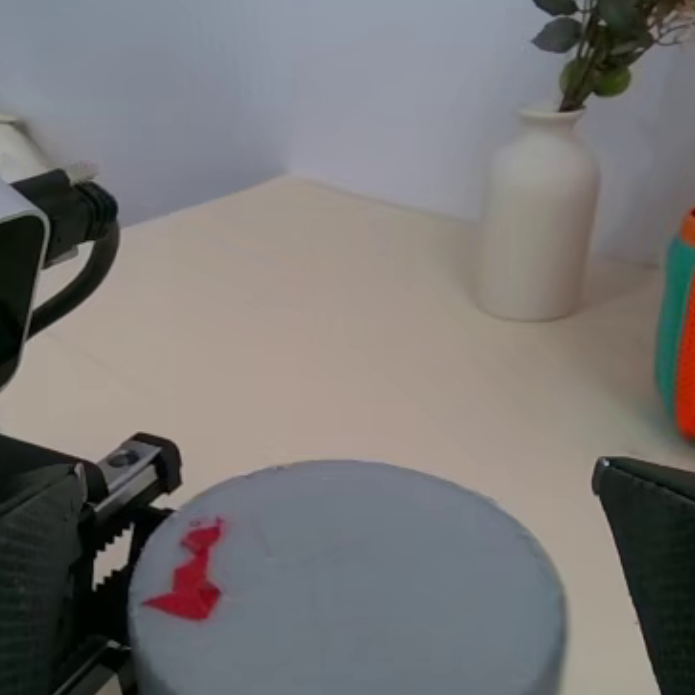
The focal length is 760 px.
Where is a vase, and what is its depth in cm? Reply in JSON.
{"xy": [541, 216], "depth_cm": 49.6}
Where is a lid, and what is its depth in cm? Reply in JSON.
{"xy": [350, 627], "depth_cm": 7.6}
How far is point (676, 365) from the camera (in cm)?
37.9
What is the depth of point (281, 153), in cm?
83.5
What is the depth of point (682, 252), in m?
0.36
